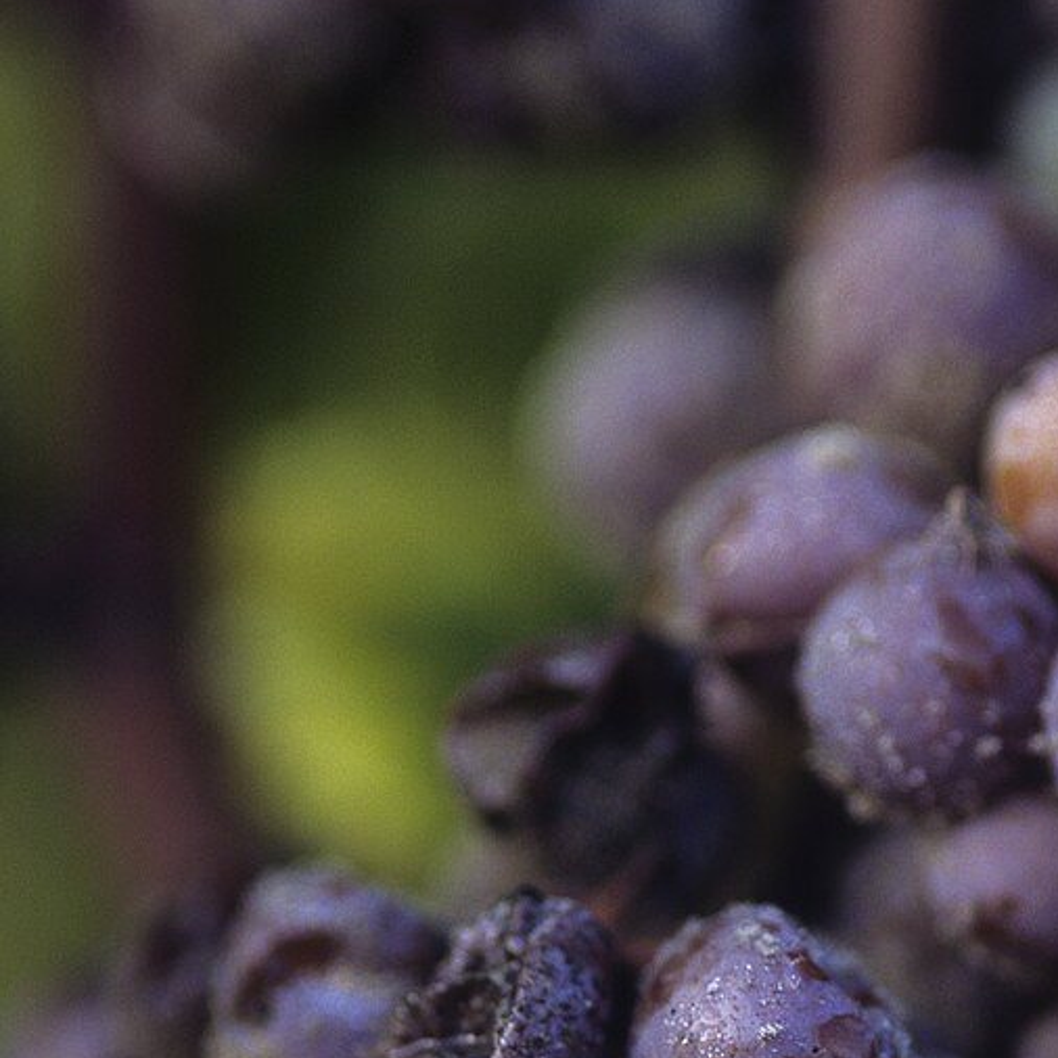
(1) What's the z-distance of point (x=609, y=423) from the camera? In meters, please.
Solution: 0.194
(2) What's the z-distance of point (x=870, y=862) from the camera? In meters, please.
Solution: 0.159
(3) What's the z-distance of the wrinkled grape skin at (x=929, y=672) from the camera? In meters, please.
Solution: 0.143
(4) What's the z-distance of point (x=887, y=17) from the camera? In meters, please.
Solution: 0.181
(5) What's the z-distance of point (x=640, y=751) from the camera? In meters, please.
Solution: 0.152
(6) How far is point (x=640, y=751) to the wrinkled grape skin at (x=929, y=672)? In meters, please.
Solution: 0.015
